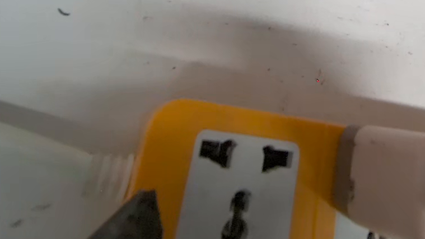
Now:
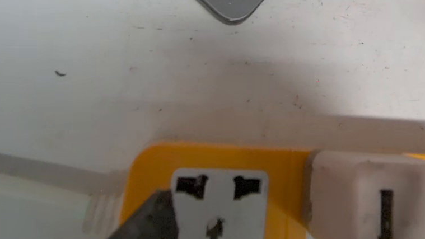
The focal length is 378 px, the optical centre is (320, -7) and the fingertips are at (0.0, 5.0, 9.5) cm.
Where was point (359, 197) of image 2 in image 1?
out of view
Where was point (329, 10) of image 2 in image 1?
out of view
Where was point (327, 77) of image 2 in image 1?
[352, 55]
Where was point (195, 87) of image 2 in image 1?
[214, 47]
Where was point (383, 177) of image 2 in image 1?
out of view
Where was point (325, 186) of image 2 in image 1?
[377, 162]
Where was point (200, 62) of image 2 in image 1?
[221, 21]
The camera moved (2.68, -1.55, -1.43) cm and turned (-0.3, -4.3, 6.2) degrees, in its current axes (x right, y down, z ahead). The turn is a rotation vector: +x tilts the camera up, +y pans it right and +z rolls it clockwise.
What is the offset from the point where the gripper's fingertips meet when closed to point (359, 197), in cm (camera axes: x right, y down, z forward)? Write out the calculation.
Match in image 1: out of view, so can't triangulate
Estimated depth ≈ 10.5 cm
Right of the camera ≈ 1.1 cm
Down from the camera ≈ 5.3 cm
From the fingertips = (right, down, depth) - fingertips = (1.1, 5.3, 10.5) - (0.0, 5.0, 9.5) = (1.1, 0.3, 1.0) cm
Is that point where the fingertips would close? maybe
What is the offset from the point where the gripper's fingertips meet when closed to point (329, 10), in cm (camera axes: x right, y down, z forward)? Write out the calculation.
Match in image 1: out of view, so can't triangulate
Estimated depth ≈ 19.7 cm
Right of the camera = (x - centre x) × depth / focal length = (329 - 320) × 19.7 / 378 = 0.5 cm
Down from the camera = (y - centre y) × depth / focal length = (10 - (-7)) × 19.7 / 378 = 0.9 cm
From the fingertips = (right, down, depth) - fingertips = (0.5, 0.9, 19.7) - (0.0, 5.0, 9.5) = (0.5, -4.1, 10.2) cm
Is that point where the fingertips would close? no
